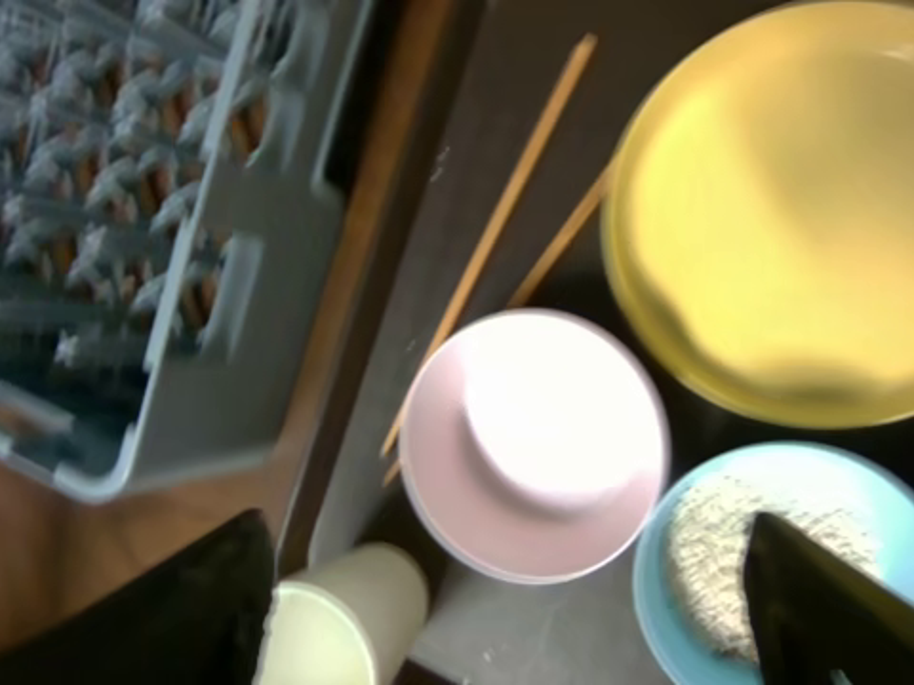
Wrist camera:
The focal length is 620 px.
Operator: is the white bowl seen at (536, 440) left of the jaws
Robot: no
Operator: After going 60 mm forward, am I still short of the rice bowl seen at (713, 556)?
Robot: yes
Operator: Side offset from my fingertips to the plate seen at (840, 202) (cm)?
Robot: 15.3 cm right
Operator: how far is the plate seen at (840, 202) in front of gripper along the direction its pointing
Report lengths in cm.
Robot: ~21.0 cm
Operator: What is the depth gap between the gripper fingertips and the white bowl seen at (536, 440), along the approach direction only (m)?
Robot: ~0.196 m
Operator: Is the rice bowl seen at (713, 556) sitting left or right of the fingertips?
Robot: right
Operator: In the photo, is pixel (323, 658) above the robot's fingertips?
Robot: no
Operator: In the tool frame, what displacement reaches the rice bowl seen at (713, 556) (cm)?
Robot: 9.6 cm right / 13.6 cm down / 14.4 cm forward
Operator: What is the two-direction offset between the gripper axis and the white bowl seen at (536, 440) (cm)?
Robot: 1.7 cm right / 10.8 cm down
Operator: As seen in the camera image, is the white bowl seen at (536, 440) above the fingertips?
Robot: yes
